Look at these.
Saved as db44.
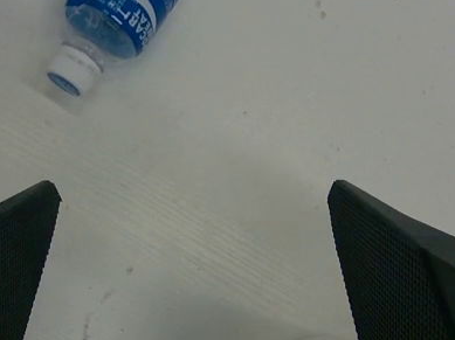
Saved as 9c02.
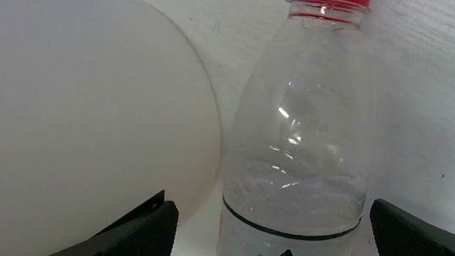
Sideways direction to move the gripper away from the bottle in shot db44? right
